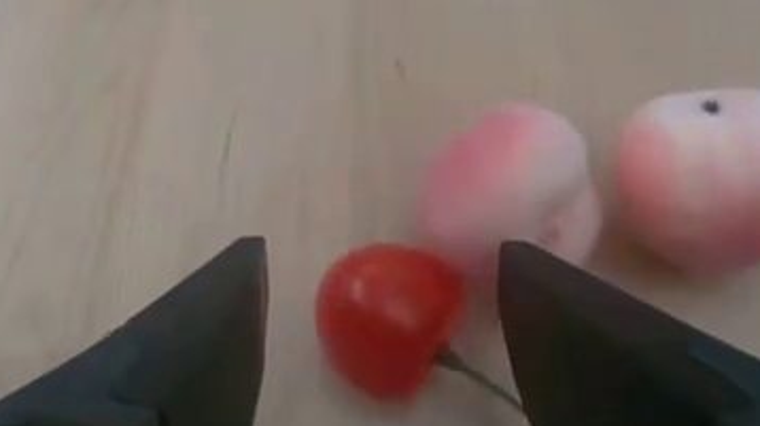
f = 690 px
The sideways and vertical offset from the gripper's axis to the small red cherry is 0.2 centimeters right and 0.6 centimeters down.
